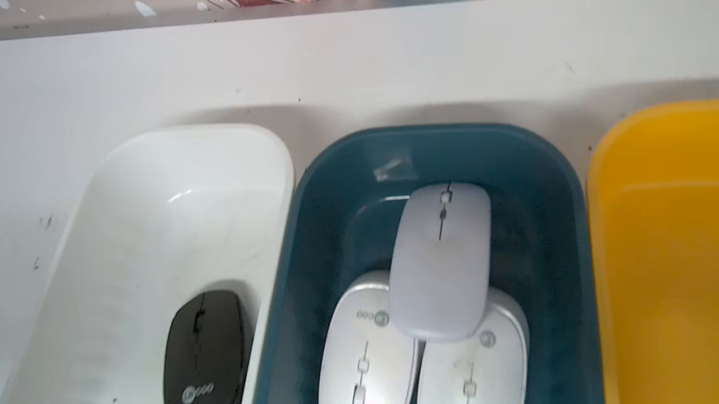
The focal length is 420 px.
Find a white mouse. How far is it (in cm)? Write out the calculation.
Position in the image: (475, 371)
Edges: (420, 377), (525, 386)
Apparent size = sqrt((525 - 420)^2 + (386 - 377)^2) = 105 px
True size: about 5.8 cm
Distance = focal length * true size / apparent size = 420 * 5.8 / 105 = 23.2 cm
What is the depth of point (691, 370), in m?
0.238
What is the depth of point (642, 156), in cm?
25.5
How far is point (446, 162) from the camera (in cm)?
27.8
